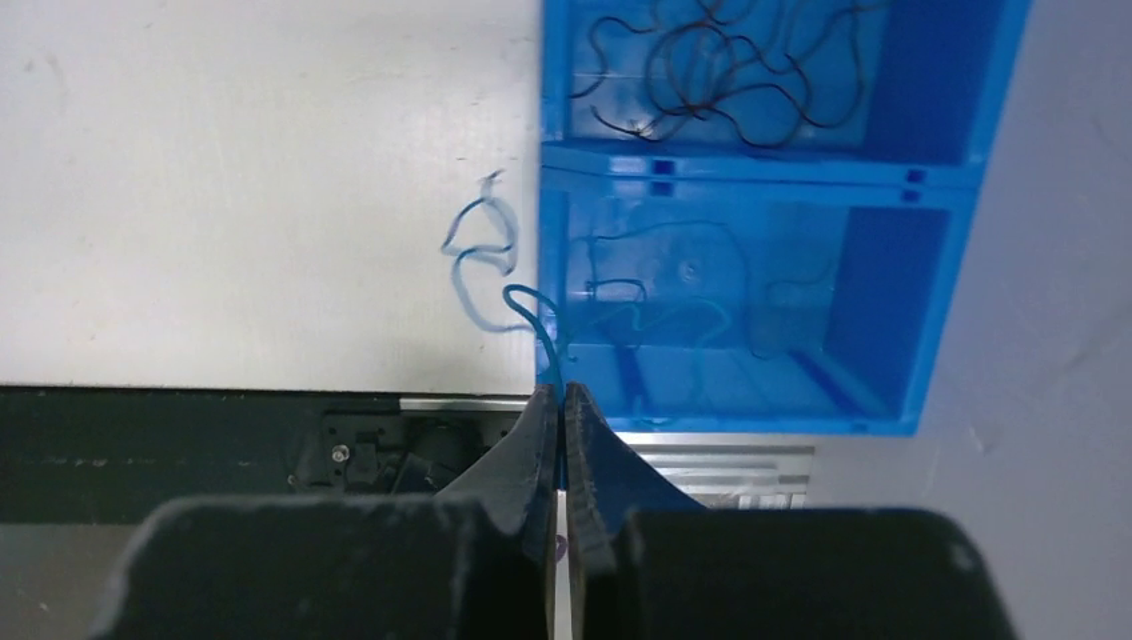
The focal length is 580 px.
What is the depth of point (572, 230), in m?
0.420
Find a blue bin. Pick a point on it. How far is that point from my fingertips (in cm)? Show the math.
Where the fingertips would meet: at (557, 389), depth ≈ 14.9 cm
Blue bin: at (748, 294), depth ≈ 43.8 cm
Ahead = object depth - fingertip depth = 43.8 - 14.9 = 28.9 cm
Right of the fingertips ≈ 14.3 cm
Down from the fingertips ≈ -3.8 cm
Distance = √(ahead² + right² + down²) = √(28.9² + 14.3² + (-3.8)²) = 32.5 cm
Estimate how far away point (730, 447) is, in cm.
49.1
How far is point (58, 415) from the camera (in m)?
0.462
